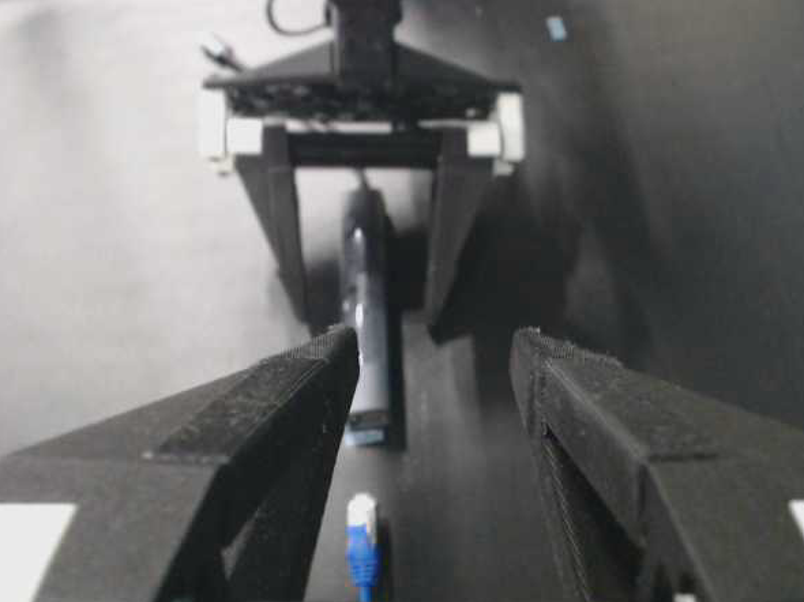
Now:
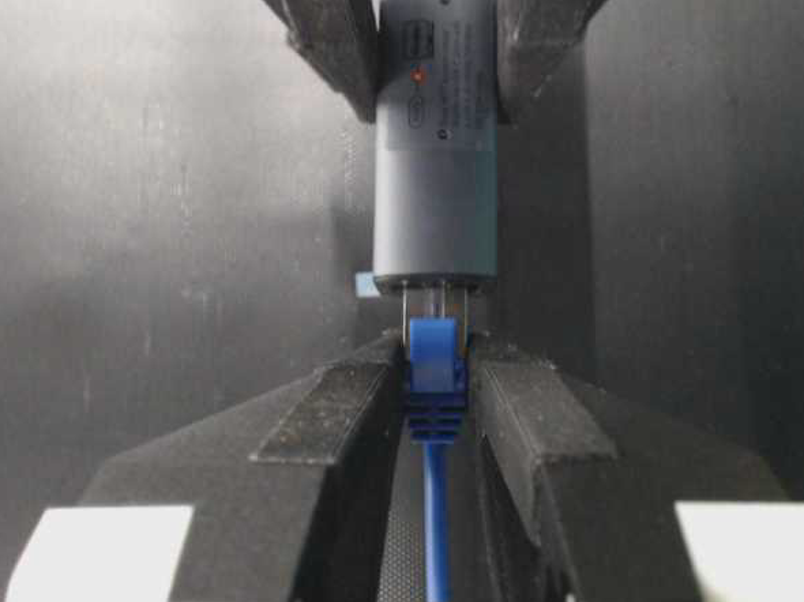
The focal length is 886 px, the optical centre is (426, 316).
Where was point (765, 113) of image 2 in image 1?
[567, 313]
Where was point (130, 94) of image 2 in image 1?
[222, 328]
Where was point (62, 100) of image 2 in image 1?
[183, 334]
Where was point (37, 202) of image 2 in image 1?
[167, 386]
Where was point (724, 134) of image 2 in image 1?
[546, 325]
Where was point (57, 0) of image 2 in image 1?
[183, 286]
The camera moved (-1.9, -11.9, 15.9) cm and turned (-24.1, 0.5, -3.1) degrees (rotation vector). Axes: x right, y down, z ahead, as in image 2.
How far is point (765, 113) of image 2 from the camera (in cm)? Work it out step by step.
Same point in image 1: (567, 313)
Lens distortion: small
Corrected for the turn = (567, 313) rotated by (24.1, -0.5, 3.1) degrees = (583, -75)
Parallax in y = -75 − 113 = -188 px
Pixels from centre = -75 − 316 = -391 px
Depth = (focal length × move down − pixels from centre × move ahead) ÷ parallax = (886 × (-11.9) − (-391) × 15.9) ÷ (-188) = (-10543.4 − (-6216.9)) ÷ (-188) = -4326.5 ÷ (-188) = 23.0 cm
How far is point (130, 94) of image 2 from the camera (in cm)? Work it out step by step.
Same point in image 1: (222, 328)
Lens distortion: small
Corrected for the turn = (222, 328) rotated by (24.1, -0.5, 3.1) degrees = (205, -79)
Parallax in y = -79 − 94 = -173 px
Pixels from centre = -79 − 316 = -395 px
Depth = (focal length × move down − pixels from centre × move ahead) ÷ parallax = (886 × (-11.9) − (-395) × 15.9) ÷ (-173) = (-10543.4 − (-6280.5)) ÷ (-173) = -4262.9 ÷ (-173) = 24.6 cm
